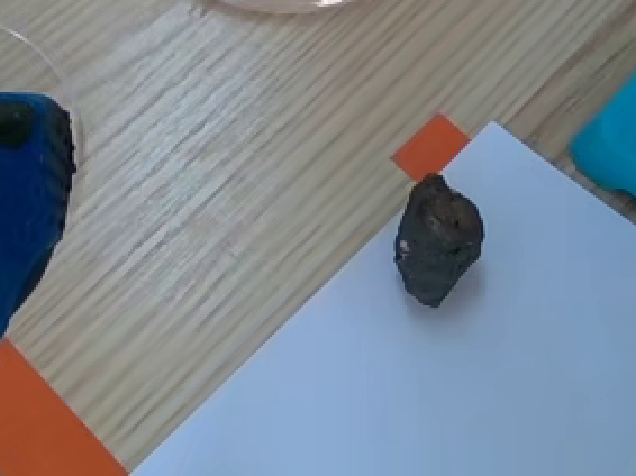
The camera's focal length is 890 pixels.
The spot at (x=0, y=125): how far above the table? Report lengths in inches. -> 4.3
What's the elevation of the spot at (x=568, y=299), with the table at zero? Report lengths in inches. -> 0.0
